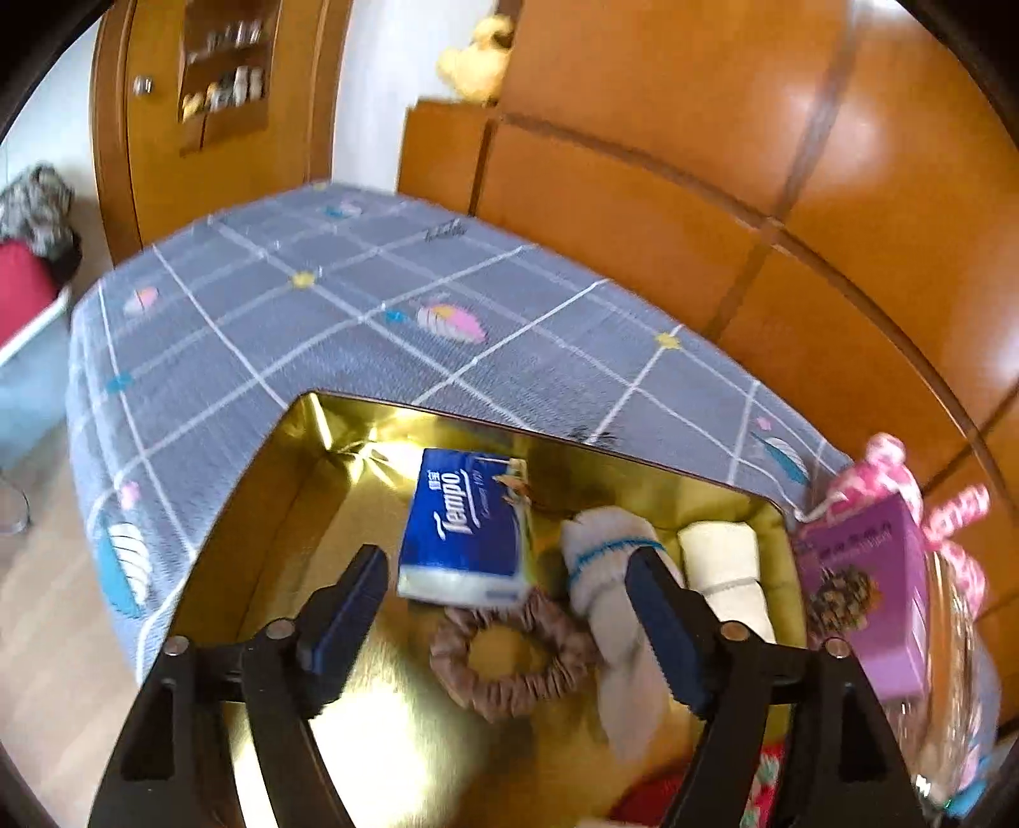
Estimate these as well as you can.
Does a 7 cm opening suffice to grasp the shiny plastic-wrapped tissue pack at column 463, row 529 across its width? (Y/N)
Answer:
Y
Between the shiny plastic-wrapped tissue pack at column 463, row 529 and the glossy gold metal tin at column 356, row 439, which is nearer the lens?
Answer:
The shiny plastic-wrapped tissue pack
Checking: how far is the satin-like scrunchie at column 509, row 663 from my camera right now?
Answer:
About 16 cm
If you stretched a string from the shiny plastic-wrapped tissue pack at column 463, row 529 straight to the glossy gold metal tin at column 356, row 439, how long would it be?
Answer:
About 9 cm
